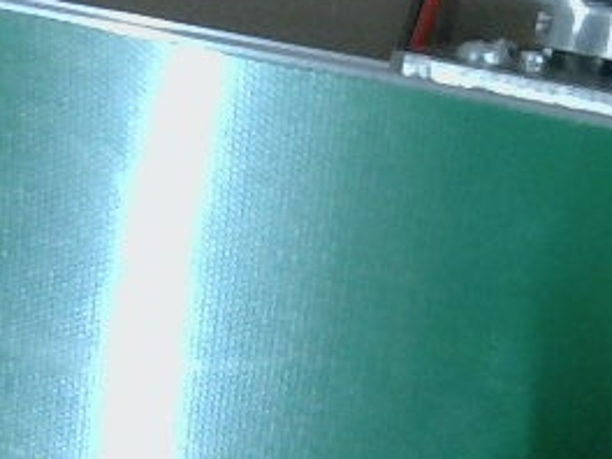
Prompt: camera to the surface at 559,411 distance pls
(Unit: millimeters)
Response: The surface at 559,411 sits about 152 mm away.

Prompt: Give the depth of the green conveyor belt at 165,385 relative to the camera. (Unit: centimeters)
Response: 17.0 cm.

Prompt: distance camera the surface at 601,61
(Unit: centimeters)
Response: Approximately 16.3 cm.

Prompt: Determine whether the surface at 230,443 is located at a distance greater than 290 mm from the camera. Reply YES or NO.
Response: NO

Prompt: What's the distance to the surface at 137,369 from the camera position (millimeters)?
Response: The surface at 137,369 sits about 171 mm away.

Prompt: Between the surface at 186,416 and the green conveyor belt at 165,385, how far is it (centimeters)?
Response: 0.6 cm or so.

